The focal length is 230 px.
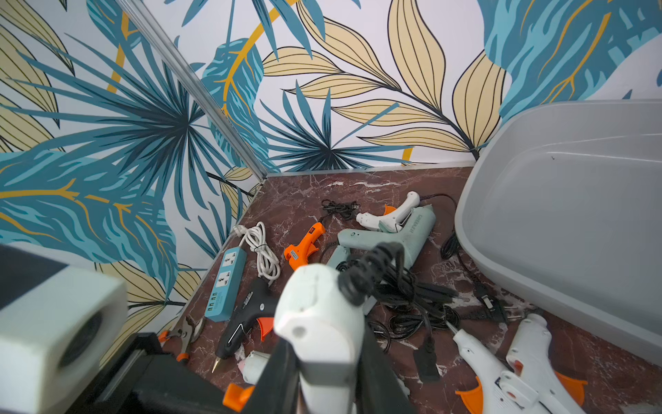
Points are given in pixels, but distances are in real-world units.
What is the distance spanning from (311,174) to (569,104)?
55.9 cm

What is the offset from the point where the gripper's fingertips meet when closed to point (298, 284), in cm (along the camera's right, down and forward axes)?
(-0.9, -2.6, -1.9)

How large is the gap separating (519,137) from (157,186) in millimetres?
798

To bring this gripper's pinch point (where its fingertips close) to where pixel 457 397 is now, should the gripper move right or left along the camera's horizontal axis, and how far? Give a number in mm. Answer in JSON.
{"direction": "right", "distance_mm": 168}

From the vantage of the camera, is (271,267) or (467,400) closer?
(467,400)

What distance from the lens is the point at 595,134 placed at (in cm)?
37.9

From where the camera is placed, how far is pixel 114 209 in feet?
1.704

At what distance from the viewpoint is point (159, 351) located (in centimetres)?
14.9

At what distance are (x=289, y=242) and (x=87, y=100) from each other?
504 millimetres

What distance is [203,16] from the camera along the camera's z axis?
0.509 m

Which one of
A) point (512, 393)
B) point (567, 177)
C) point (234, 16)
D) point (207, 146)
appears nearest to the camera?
point (512, 393)

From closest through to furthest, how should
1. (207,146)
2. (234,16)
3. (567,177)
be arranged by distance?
(567,177) < (234,16) < (207,146)

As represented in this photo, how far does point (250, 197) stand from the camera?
0.848 meters

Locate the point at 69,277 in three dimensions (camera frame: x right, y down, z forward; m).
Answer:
(-0.088, 0.024, 0.080)

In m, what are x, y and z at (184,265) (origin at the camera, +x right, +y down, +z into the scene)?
(-0.396, 0.162, 0.655)

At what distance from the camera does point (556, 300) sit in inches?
9.53

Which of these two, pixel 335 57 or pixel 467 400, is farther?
pixel 335 57

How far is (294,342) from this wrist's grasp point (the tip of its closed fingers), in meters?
0.027

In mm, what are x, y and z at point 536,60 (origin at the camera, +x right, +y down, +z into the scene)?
(333, -210, 364)

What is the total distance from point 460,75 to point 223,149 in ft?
2.175

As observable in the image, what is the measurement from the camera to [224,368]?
44.4 cm

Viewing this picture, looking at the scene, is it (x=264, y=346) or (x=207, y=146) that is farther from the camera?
(x=207, y=146)

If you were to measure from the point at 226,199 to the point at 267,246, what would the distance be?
0.935ft

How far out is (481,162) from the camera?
0.379 metres

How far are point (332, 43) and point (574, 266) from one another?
1.690 feet

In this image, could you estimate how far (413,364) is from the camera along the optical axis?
1.093 ft

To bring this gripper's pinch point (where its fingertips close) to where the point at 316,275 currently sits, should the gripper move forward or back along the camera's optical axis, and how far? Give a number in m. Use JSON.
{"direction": "back", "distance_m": 0.018}
